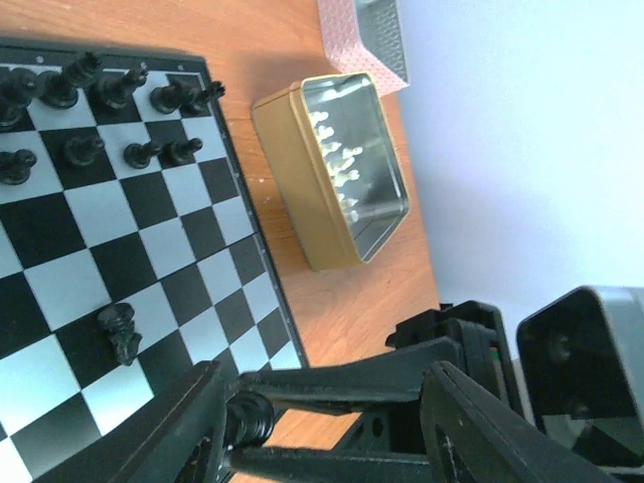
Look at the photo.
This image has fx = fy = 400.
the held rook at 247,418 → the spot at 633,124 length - 74 centimetres.
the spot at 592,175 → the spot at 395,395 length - 68 centimetres.
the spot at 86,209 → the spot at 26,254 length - 4 centimetres.
